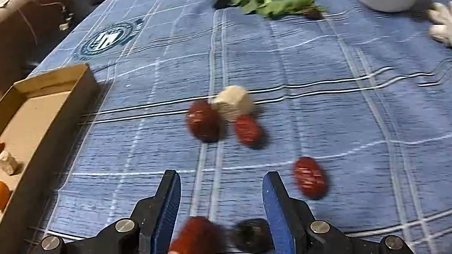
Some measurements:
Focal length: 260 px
In pixel coordinates where y counts downward from the top row, which of the pale chunk or the blurred red date has the smaller y value? Answer in JSON. Answer: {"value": "the pale chunk"}
If the picture loses rows of pixels from its top, does the pale chunk outlast the blurred red date? Answer in JSON. Answer: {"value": "no"}
Which of the pale chunk or the blurred red date could the wrist camera touch with a shorter straight move? Answer in JSON. Answer: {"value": "the blurred red date"}
